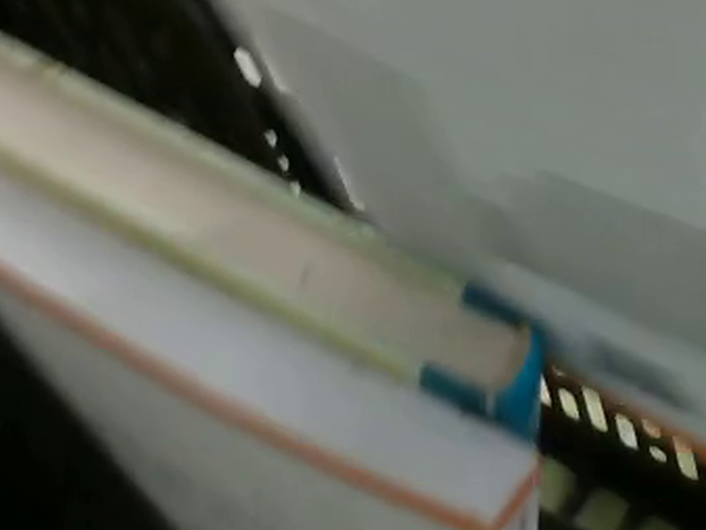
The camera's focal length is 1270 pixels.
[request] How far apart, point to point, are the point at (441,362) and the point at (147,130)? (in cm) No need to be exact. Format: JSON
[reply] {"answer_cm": 8}
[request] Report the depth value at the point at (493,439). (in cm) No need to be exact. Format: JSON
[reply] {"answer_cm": 23}
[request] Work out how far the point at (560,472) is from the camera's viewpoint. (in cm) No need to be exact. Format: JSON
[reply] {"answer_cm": 52}
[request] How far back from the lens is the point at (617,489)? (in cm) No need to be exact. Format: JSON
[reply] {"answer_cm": 51}
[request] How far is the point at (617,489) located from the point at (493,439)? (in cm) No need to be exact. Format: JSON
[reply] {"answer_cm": 30}
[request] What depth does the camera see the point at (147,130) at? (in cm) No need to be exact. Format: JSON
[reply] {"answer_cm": 27}
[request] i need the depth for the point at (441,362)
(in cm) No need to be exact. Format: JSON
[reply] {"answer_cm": 23}
